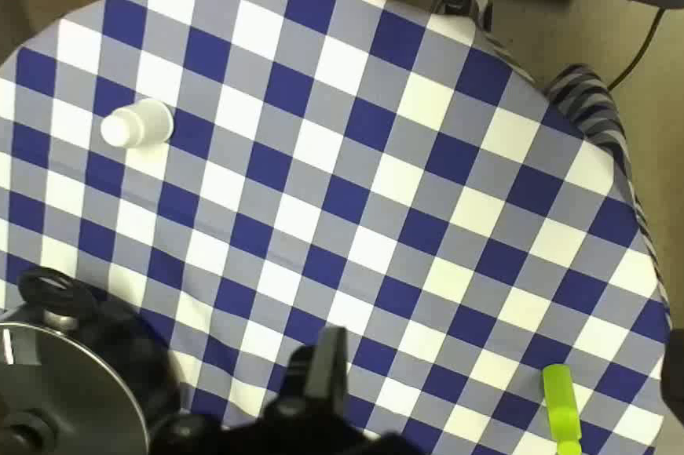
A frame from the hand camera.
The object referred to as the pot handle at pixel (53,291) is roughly 78 millimeters long.
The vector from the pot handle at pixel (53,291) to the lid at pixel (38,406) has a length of 133 millimeters.
